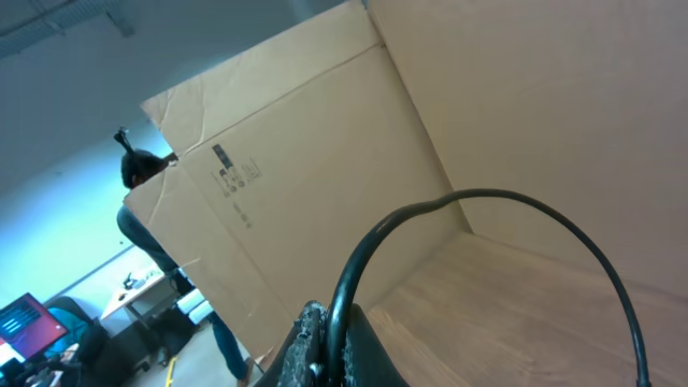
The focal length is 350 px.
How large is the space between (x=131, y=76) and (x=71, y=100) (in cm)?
58.7

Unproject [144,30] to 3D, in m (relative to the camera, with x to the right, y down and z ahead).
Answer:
(-1.989, -1.632, 3.500)

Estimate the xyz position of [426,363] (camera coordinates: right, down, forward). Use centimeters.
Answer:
(19.7, 39.7, 80.2)

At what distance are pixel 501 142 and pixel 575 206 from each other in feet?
0.663

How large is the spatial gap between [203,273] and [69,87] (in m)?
3.533

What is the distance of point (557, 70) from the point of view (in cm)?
58.3

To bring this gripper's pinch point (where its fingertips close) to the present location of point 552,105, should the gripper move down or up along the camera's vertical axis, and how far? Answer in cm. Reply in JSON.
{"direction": "up", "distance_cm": 19.1}

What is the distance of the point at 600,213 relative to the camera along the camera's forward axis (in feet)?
2.210

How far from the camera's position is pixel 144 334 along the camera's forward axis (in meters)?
3.502

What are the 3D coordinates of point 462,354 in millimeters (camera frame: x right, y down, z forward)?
(271, 362, 772)

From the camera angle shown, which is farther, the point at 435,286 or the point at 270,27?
the point at 270,27

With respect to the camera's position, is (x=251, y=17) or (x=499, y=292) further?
(x=251, y=17)

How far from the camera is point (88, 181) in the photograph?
11.306 ft

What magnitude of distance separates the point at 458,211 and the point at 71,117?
3.794 metres

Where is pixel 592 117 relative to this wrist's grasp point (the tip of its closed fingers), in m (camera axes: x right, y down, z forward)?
(0.422, -0.159, 0.484)

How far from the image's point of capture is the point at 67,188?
339.3cm

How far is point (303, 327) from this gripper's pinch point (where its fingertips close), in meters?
0.020

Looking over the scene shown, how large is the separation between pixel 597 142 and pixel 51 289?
4480 mm

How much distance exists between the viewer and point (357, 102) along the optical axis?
3.342 ft

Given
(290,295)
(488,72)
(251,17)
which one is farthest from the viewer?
(251,17)

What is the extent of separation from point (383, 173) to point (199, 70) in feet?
10.930

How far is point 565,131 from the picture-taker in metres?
0.635

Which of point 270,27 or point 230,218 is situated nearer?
point 230,218

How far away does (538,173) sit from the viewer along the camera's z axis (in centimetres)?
75.2

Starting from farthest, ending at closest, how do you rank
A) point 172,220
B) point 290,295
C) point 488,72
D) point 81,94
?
point 81,94 → point 290,295 → point 172,220 → point 488,72

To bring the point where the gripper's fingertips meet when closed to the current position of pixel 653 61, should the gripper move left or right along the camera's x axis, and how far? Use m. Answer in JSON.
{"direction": "right", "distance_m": 0.419}

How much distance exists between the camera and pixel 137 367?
3489 millimetres
